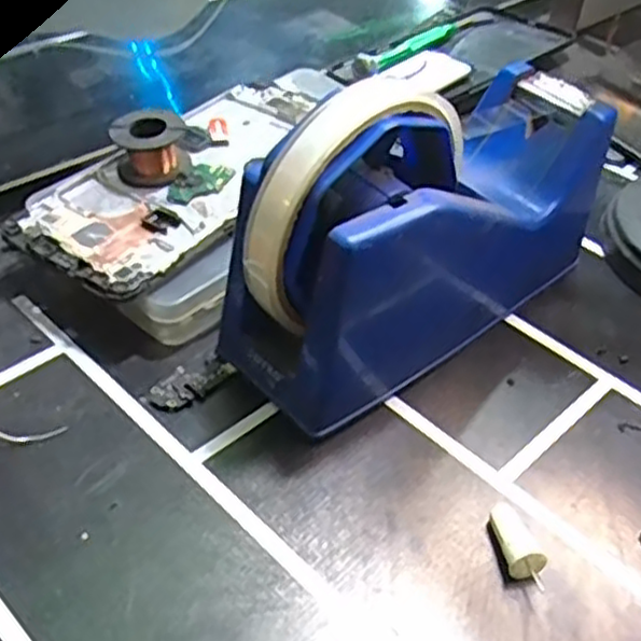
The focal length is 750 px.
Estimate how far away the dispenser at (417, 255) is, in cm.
27.2
